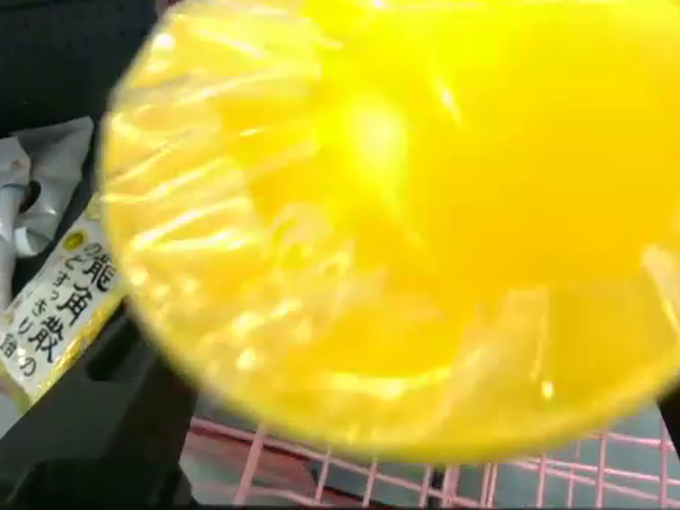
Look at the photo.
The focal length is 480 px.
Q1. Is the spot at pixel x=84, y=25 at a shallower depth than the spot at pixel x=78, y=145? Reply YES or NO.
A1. YES

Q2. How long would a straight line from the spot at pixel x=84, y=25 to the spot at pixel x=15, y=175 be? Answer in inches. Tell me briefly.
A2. Just about 8.0 inches.

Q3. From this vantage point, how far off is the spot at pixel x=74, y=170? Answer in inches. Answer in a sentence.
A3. It's about 23.3 inches away.

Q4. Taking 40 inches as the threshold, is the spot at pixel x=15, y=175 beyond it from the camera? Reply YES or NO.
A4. NO

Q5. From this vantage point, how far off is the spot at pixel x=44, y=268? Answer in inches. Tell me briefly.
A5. Close to 20.0 inches.

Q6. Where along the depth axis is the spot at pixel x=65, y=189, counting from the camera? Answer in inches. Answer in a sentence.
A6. That's 22.9 inches.

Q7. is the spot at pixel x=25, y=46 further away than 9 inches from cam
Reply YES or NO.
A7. YES

